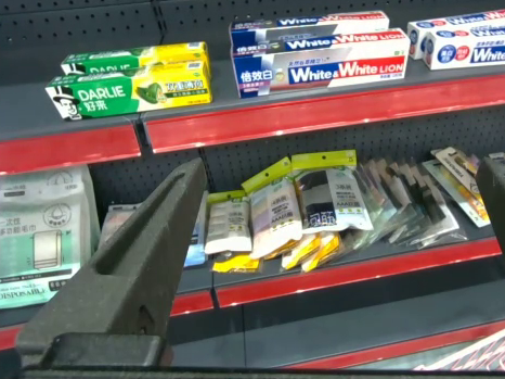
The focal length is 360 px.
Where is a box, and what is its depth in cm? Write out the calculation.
Location: (336, 60)
Endpoints: (235, 72), (406, 52)
Apparent span = sqrt((406 - 235)^2 + (72 - 52)^2) = 172 px
Actual span ≈ 22.6 cm
Depth = focal length * actual span / apparent span = 360 * 22.6 / 172 = 47.3 cm
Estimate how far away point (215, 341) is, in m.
1.062
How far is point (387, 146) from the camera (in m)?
0.946
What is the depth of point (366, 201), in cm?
81.2
